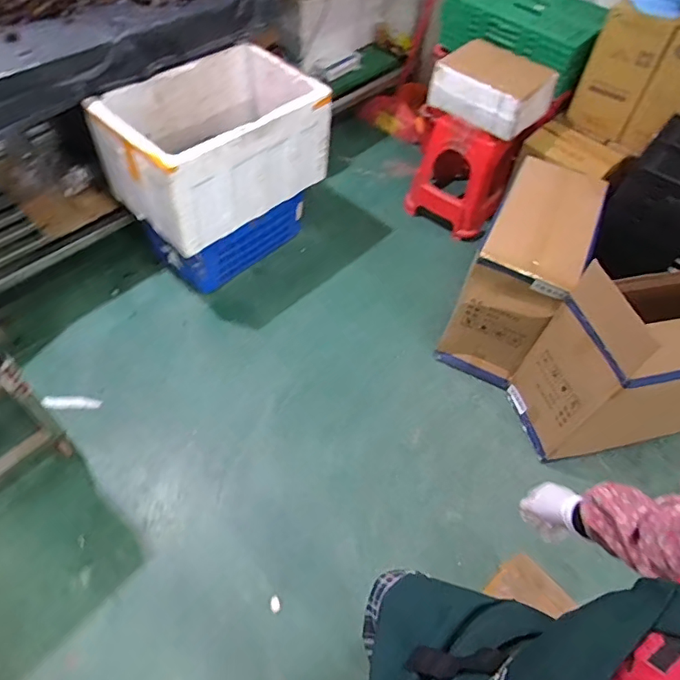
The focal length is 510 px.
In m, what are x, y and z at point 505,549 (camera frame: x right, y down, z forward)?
(0.478, 0.607, 1.476)

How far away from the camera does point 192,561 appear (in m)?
1.384

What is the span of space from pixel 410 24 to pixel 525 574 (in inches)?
94.71

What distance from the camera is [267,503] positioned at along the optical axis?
4.959 ft

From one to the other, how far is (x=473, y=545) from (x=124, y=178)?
152.8 centimetres

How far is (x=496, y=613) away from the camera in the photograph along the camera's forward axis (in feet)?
2.135

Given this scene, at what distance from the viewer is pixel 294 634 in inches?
52.64

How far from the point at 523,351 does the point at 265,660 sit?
1140 mm

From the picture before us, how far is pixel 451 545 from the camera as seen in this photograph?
1.489 metres

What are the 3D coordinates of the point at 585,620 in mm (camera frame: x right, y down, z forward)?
(154, 175, 319)

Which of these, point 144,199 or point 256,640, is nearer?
point 256,640

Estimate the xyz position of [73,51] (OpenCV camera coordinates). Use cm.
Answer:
(-75.1, -81.3, 143.6)

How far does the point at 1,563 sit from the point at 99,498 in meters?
0.274

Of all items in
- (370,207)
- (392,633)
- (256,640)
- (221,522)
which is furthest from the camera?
(370,207)

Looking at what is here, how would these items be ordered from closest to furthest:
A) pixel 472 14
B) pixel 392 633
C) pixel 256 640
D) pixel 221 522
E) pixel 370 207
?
pixel 392 633 < pixel 256 640 < pixel 221 522 < pixel 472 14 < pixel 370 207

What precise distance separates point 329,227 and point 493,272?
2.656 ft

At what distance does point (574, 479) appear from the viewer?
1.609m

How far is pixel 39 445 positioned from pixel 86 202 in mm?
886

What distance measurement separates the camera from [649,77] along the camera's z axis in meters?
1.684

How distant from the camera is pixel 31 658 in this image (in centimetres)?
125.8

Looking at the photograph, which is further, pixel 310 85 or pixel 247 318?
pixel 247 318

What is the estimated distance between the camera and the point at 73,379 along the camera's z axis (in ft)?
5.372

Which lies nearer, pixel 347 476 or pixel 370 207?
pixel 347 476
